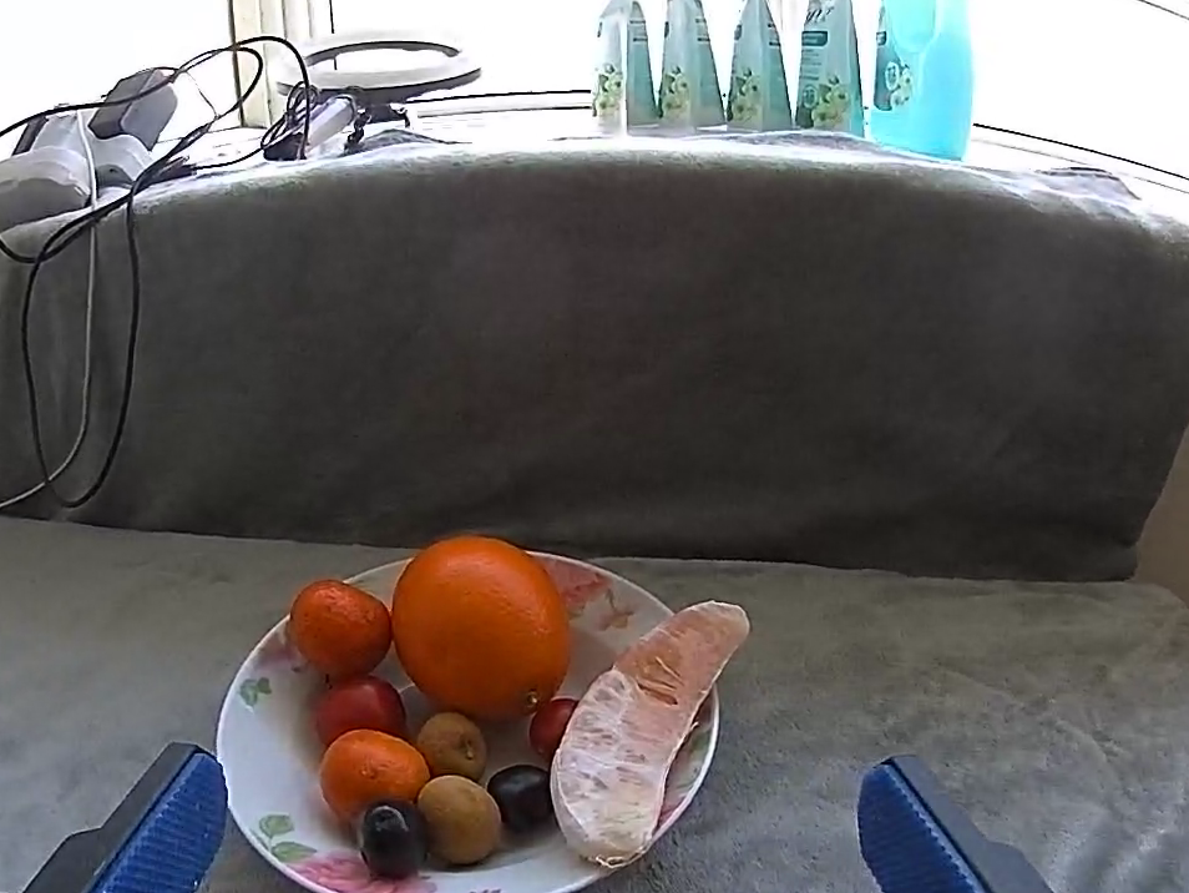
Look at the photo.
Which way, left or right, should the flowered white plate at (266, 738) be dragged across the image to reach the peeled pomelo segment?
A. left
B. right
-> B.
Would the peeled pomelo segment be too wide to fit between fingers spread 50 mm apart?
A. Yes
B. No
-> B.
